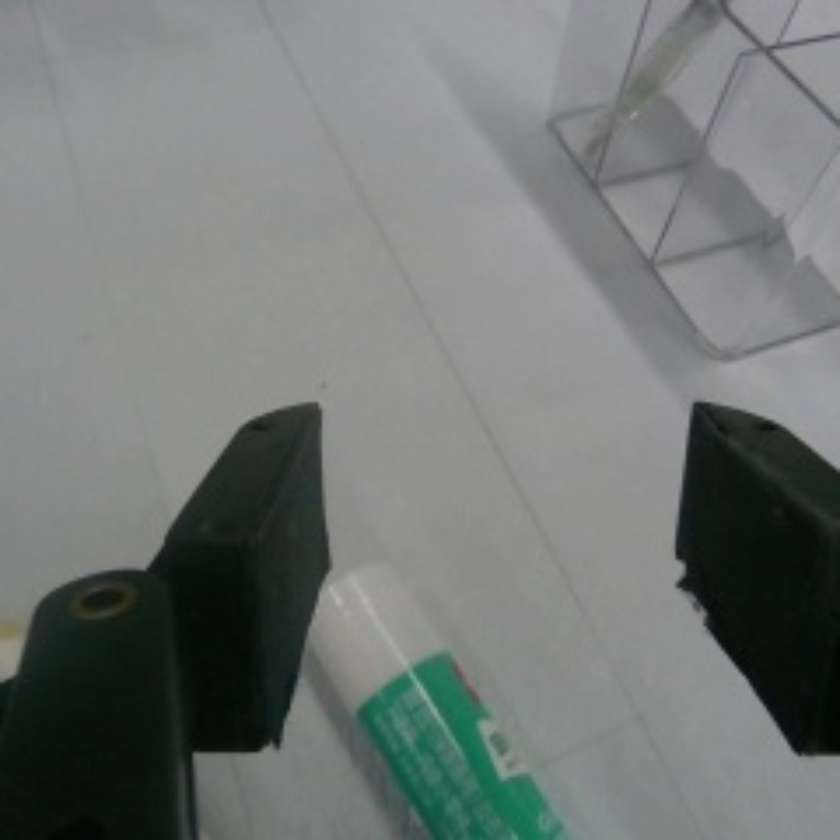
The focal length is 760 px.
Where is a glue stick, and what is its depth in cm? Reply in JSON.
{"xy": [432, 719], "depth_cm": 15.6}
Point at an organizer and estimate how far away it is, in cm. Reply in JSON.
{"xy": [820, 180], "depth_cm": 18.0}
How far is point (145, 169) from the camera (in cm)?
27.2
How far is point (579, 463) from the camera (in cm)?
22.0
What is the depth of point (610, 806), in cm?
17.3
